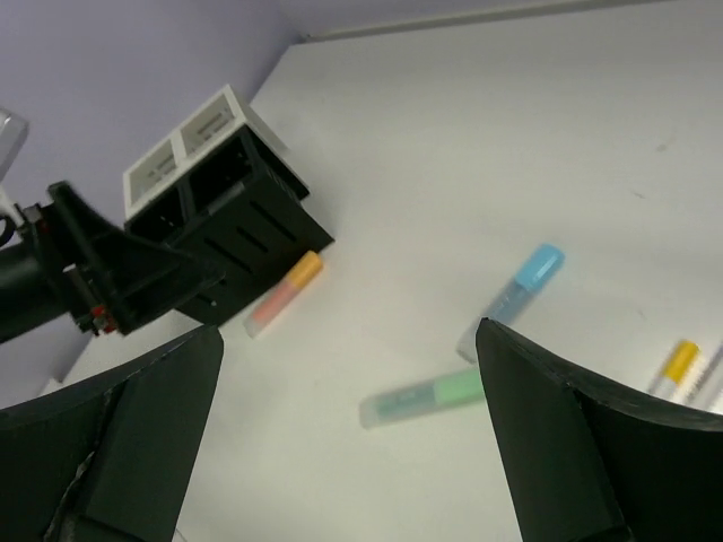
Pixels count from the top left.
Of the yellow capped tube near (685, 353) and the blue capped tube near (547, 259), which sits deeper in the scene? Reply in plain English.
The blue capped tube is deeper.
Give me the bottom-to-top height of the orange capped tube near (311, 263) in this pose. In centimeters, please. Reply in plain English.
Its top is 1.7 centimetres up.
